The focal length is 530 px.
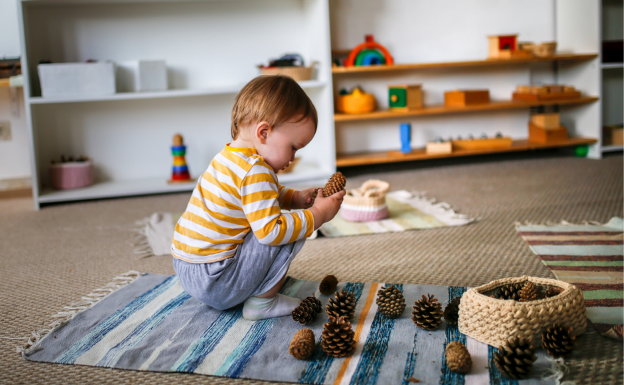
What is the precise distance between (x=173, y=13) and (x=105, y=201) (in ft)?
3.07

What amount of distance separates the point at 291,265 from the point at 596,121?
2.10 m

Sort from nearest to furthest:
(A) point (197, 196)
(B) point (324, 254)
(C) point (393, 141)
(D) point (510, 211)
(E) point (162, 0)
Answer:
(A) point (197, 196), (B) point (324, 254), (D) point (510, 211), (E) point (162, 0), (C) point (393, 141)

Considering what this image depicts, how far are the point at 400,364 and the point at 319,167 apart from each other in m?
1.80

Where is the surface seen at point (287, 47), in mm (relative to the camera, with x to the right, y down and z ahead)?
(-121, -715, 2619)

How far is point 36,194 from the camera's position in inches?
85.0

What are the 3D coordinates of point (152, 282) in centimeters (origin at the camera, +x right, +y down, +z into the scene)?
(-37, 21, 124)

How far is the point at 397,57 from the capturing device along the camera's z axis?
273cm

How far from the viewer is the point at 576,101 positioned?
8.68ft

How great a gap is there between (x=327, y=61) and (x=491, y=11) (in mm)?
1047

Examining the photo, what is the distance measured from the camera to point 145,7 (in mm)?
2455

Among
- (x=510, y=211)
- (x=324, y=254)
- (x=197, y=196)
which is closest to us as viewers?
(x=197, y=196)

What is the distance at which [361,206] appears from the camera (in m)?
1.71

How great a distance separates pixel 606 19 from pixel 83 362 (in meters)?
3.02

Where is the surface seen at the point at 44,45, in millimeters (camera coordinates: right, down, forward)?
(-1201, -658, 2391)

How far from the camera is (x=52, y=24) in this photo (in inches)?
93.8

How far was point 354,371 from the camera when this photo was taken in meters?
0.81

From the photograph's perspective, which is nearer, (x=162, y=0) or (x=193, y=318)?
(x=193, y=318)

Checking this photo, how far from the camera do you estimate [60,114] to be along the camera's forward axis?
8.08 ft

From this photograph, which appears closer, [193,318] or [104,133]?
[193,318]

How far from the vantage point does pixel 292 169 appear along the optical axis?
97.0 inches

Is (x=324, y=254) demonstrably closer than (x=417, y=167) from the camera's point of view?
Yes

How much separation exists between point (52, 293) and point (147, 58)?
1568 mm
